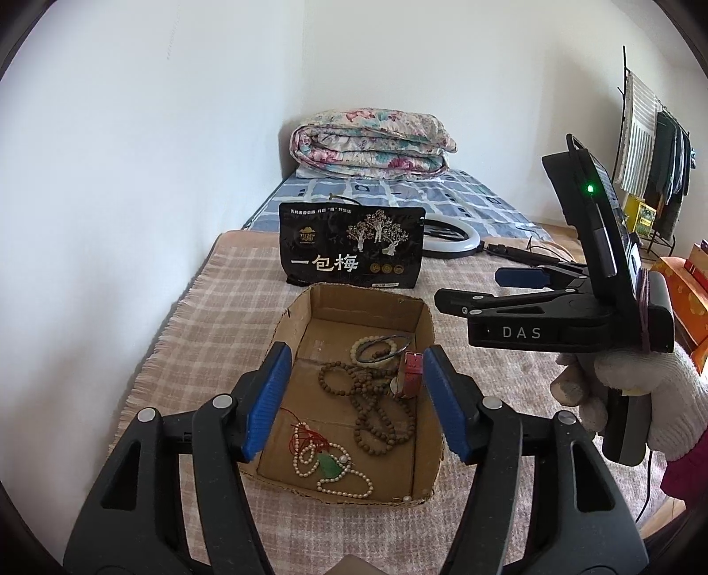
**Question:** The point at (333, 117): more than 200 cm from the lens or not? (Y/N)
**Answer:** N.

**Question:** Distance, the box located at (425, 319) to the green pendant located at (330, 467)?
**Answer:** 21.4 cm.

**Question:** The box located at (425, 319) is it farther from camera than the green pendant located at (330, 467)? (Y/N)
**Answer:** Y.

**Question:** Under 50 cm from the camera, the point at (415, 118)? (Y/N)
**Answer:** N.

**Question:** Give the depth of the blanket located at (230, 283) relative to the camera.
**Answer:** 47.0 cm.

